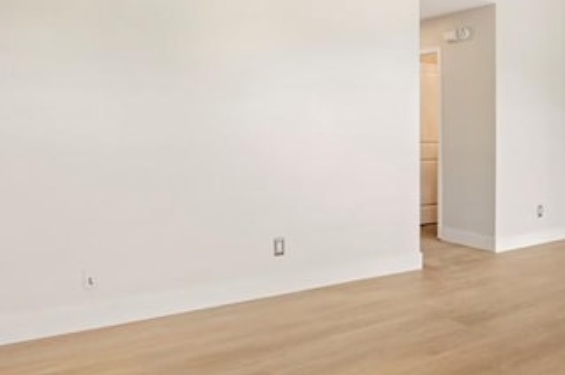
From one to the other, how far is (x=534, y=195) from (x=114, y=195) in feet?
13.6

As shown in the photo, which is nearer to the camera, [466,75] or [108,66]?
[108,66]

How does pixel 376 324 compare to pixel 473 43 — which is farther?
pixel 473 43

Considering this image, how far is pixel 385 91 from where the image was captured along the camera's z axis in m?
4.45

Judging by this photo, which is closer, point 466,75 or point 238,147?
point 238,147

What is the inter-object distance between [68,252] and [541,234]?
450cm

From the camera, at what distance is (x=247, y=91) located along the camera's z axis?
3.88 metres

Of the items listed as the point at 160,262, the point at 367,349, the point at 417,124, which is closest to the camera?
the point at 367,349

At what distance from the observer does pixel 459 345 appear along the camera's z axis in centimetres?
299

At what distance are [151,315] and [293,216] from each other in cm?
114

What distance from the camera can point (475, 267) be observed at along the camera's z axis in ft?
15.3

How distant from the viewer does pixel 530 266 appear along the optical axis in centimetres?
465

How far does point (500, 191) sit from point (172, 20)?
3490mm

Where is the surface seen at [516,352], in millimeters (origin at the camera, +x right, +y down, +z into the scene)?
(1267, 898, 2844)

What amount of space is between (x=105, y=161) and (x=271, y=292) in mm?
1454

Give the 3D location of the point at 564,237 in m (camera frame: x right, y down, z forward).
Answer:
(3.17, 0.58, 5.73)

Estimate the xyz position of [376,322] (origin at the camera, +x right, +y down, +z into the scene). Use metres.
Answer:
(0.61, 0.85, 3.45)

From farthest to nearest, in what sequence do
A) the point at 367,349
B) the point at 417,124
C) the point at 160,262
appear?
the point at 417,124
the point at 160,262
the point at 367,349

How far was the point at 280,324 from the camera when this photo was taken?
3.50 metres

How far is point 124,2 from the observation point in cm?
348

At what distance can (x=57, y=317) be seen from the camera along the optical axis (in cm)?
348

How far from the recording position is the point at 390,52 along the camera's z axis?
14.6ft

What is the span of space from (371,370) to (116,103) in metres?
2.16
